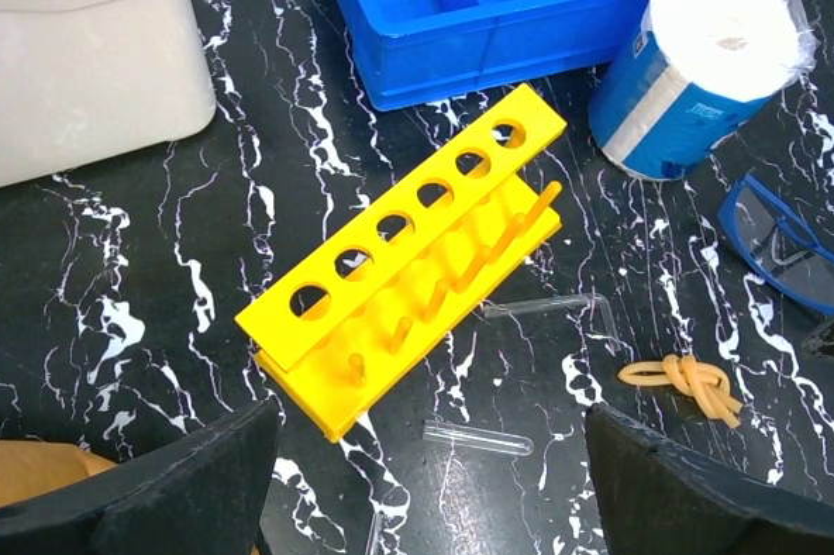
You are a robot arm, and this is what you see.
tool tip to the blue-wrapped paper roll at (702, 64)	33.5 cm
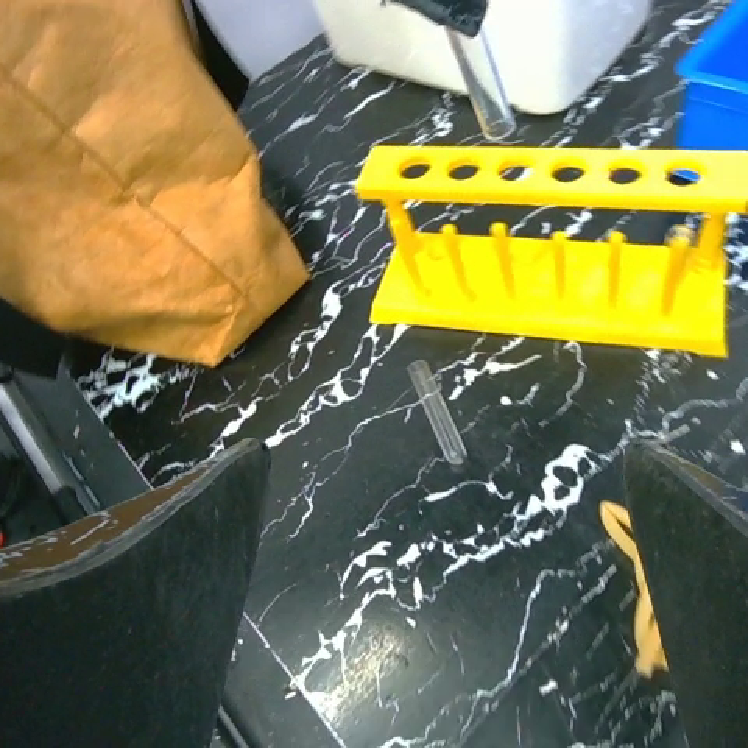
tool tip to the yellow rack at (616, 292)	25.2 cm
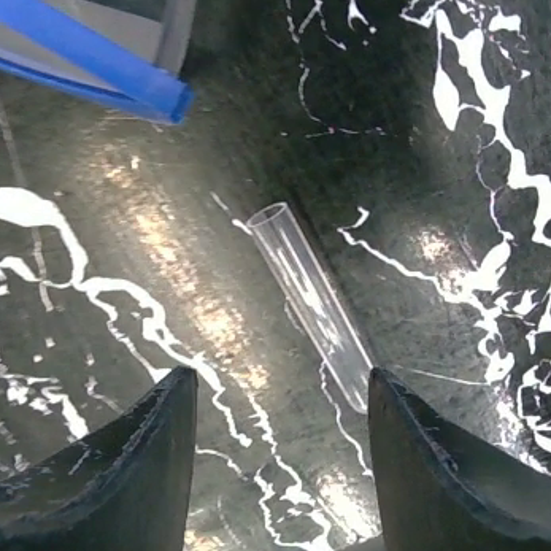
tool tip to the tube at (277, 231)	5.8 cm
